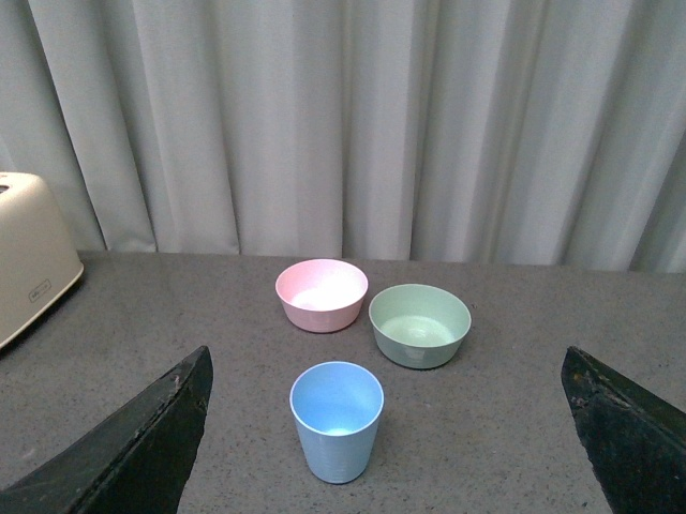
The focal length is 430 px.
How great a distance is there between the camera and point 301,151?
60.9 centimetres

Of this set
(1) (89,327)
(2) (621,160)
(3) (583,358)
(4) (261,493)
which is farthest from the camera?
(2) (621,160)

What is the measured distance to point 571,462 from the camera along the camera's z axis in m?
0.386

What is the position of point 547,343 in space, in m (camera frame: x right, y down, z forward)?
(0.253, 0.101, 0.526)

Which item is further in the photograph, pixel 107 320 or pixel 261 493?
pixel 107 320

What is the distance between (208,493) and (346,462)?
12.3 cm

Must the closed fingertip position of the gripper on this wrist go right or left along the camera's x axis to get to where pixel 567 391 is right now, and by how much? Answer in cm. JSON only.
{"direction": "right", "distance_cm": 4.4}

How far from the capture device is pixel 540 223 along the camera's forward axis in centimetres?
68.2

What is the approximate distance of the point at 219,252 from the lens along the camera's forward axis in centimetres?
71.5

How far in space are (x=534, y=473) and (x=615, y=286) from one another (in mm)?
388

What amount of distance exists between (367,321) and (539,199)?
34.6 cm

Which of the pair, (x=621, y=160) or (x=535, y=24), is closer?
(x=535, y=24)

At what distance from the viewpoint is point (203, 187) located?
0.645 meters

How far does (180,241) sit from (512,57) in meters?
0.565

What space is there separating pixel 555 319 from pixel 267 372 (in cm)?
38.2

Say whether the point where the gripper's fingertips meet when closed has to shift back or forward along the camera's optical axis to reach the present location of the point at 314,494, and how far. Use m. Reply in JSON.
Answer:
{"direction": "forward", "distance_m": 0.258}

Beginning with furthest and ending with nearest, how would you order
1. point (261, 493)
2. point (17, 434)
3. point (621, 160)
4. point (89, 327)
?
point (621, 160)
point (89, 327)
point (17, 434)
point (261, 493)

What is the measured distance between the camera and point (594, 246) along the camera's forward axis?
27.65 inches

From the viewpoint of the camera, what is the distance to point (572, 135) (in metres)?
0.600

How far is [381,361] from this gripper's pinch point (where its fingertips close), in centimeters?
40.9

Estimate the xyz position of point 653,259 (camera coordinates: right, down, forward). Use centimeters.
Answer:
(51.0, -0.4, 69.6)

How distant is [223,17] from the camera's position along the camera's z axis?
0.545m

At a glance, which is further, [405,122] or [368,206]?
[368,206]

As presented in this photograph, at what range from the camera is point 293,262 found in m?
0.690

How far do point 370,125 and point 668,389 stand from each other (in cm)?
48.6

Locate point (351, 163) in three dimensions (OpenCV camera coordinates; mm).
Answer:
(12, -151, 653)

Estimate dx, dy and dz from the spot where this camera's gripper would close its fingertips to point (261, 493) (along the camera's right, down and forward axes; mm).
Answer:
(-78, 174, 259)
